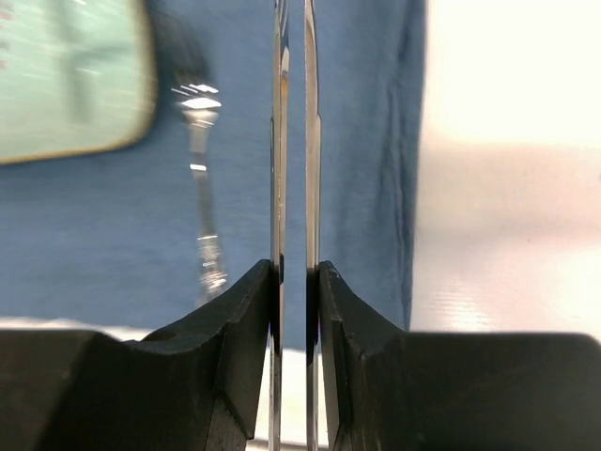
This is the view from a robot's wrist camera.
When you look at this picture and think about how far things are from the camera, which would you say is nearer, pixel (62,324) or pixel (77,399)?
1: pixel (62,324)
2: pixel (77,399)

2: pixel (77,399)

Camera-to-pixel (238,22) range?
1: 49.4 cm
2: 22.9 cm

2: 22.9 cm

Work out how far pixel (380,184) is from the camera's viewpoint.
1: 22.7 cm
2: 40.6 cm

1: 22.7 cm

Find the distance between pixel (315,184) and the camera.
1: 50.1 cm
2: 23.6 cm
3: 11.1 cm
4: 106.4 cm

2: 23.6 cm

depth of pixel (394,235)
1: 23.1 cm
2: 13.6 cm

1: 23.1 cm

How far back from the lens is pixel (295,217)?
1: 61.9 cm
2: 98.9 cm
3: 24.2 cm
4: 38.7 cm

3: 24.2 cm

